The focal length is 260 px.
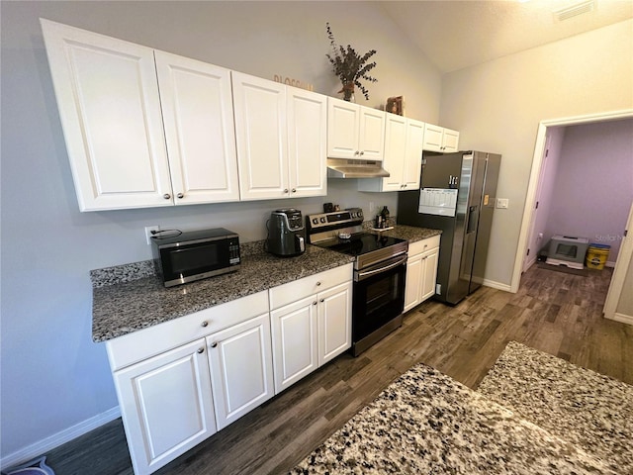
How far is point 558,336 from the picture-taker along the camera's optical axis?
2.62m

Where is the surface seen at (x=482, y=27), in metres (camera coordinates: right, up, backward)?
(1.81, 2.29, -2.82)

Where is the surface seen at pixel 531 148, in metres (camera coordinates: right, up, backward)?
(2.65, 1.09, -3.19)

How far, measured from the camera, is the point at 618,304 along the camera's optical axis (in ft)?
9.37

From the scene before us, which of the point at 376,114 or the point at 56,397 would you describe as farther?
the point at 376,114

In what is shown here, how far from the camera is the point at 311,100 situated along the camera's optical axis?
6.50ft

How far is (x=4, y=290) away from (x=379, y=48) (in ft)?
12.0

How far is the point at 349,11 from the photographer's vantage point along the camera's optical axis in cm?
253

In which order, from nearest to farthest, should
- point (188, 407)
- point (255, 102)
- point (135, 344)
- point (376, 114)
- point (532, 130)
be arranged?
point (135, 344) < point (188, 407) < point (255, 102) < point (376, 114) < point (532, 130)

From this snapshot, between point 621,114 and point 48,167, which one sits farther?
point 621,114

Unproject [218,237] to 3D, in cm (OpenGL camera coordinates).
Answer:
(-63, 0, -165)

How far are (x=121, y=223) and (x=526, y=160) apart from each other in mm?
4272

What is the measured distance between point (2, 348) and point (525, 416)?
3.24 metres

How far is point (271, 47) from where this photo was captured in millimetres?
2076

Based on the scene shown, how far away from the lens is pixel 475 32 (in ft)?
9.53

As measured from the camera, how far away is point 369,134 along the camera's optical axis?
96.4 inches

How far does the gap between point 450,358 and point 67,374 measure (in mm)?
2851

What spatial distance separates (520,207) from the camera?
132 inches

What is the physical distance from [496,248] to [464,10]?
285 centimetres

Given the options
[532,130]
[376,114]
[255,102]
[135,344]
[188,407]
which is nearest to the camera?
[135,344]

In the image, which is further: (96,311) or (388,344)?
(388,344)

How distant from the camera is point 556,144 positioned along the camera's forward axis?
4.35 metres

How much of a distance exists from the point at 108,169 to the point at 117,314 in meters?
0.73
